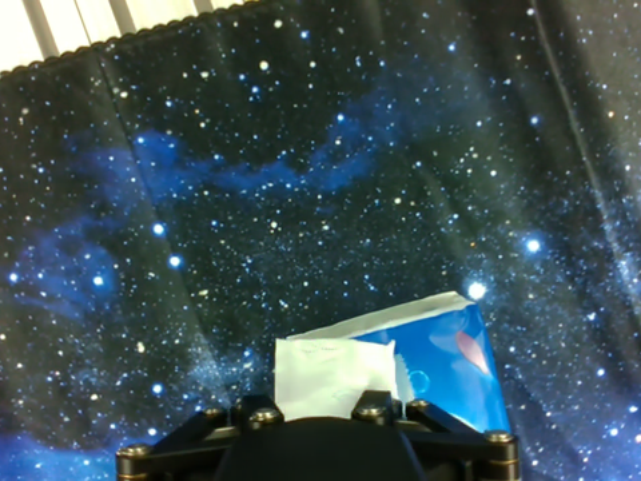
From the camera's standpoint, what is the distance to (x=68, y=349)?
0.31 m

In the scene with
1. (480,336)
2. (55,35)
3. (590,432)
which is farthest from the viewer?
(590,432)

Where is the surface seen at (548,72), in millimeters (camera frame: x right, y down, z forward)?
(118, -87, 315)

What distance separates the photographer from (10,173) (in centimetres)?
30.2

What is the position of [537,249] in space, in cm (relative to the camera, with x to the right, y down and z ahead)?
(11.4, 0.5, 31.8)

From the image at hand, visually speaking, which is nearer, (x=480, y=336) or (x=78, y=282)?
(x=480, y=336)

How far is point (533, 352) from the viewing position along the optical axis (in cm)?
32.0

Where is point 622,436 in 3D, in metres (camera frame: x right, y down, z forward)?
(0.163, 0.106, 0.325)

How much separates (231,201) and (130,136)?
0.06 m

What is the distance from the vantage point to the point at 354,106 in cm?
31.1

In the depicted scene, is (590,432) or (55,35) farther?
(590,432)

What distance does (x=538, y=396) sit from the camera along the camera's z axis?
0.32 meters

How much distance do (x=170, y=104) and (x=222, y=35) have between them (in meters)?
0.04

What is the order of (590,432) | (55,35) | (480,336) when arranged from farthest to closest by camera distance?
1. (590,432)
2. (55,35)
3. (480,336)

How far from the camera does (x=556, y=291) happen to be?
31.9cm

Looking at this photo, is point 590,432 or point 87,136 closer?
point 87,136

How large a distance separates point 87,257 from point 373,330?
14.9cm

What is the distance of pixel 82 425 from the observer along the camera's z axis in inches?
12.13

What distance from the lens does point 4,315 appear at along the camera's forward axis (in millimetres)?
304

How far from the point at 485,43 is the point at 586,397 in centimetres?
19.4

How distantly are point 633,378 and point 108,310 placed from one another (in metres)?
0.28

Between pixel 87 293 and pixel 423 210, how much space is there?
6.98 inches

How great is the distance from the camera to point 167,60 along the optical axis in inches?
11.98
